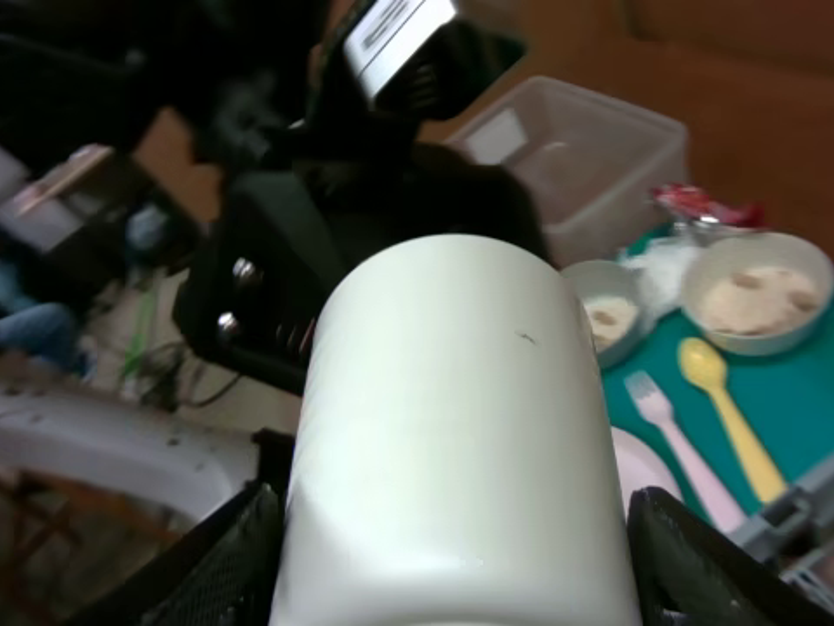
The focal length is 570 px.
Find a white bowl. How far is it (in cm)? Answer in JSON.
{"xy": [734, 254], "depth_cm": 52.5}
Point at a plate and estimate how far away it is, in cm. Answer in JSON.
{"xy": [642, 468], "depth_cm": 46.3}
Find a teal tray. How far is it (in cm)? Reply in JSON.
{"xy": [815, 392], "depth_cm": 44.7}
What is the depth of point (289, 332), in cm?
16.6
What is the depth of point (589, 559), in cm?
7.8
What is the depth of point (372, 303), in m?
0.107
